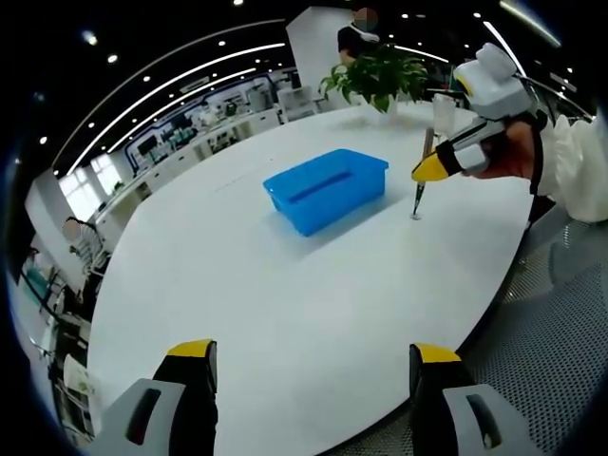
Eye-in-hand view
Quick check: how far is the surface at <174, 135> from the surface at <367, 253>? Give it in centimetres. 583.2 cm
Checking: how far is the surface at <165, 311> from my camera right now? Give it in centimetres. 22.9 cm
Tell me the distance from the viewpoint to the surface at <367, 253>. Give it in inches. 9.1 in
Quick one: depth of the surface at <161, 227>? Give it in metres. 0.435 m
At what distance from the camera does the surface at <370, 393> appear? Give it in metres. 0.128 m
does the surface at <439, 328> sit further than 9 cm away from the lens Yes
